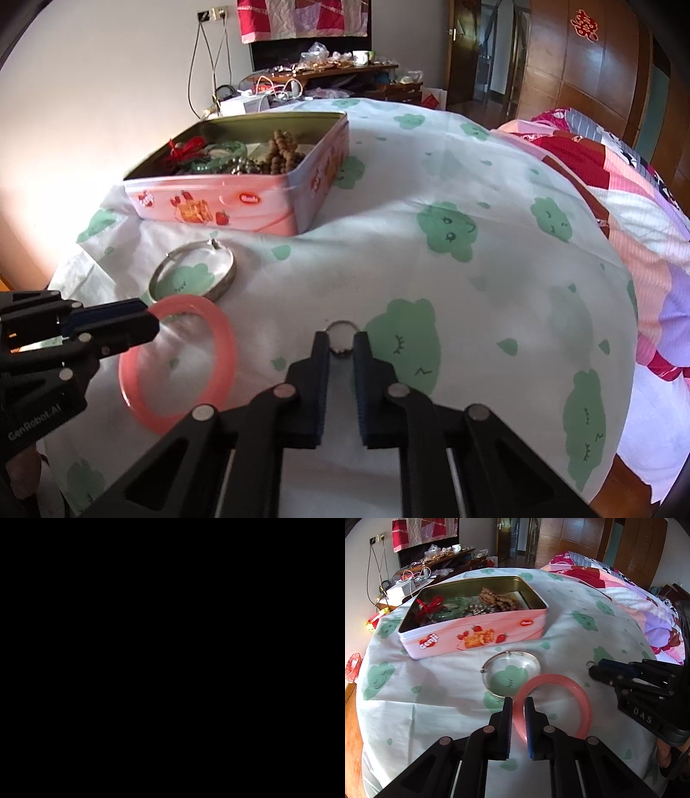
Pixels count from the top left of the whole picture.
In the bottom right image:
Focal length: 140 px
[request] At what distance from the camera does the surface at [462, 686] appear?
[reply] ~14.4 cm
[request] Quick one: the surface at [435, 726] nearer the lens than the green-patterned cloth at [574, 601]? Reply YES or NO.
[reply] YES
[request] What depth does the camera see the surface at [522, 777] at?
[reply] ~8.3 cm
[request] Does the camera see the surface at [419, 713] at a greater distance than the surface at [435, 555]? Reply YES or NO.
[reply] NO
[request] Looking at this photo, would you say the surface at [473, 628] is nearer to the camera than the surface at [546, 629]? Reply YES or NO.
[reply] YES
